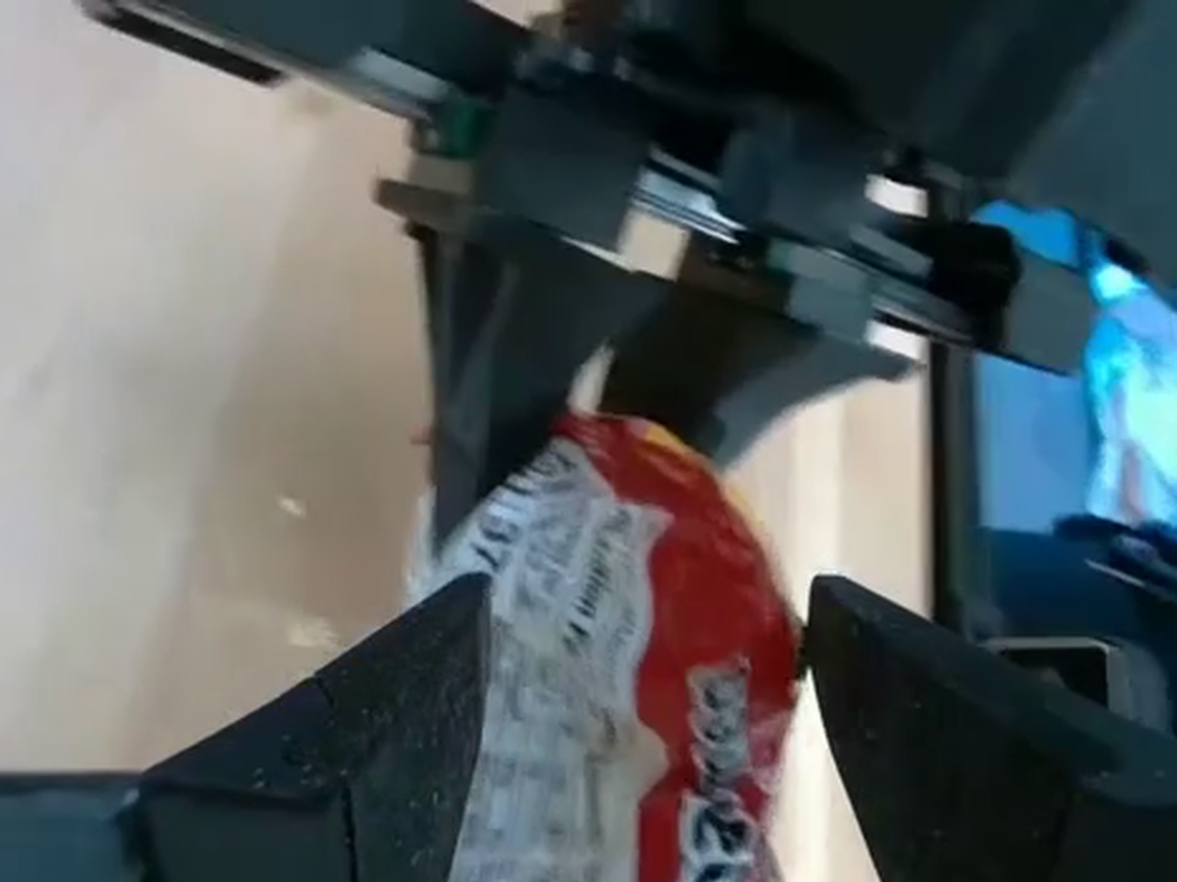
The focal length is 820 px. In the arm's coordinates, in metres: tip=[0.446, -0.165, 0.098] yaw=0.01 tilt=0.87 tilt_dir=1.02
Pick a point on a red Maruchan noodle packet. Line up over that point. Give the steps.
Red Maruchan noodle packet: pixel (645, 633)
Going straight down, the gripper lands at: (634, 609)
Offset right in the image ≈ 0.005 m
Offset up in the image ≈ -0.003 m
Image right, in the arm's axes = (cos(yaw), sin(yaw)) = (cos(0.01), sin(0.01)) = (1.000, 0.010)
Image up, in the arm's axes = (-sin(yaw), cos(yaw)) = (-0.010, 1.000)
Move = offset right · image right + offset up · image up = 0.005 · (1.000, 0.010) + (-0.003) · (-0.010, 1.000) = (0.005, -0.003) m
Target = tip + move = (0.446, -0.165) + (0.005, -0.003) = (0.451, -0.168) m
Length of the move = √(0.005² + (-0.003)²) = 0.006 m
Lined up before the move (within 0.02 m)? 0.006 < 0.02, so yes
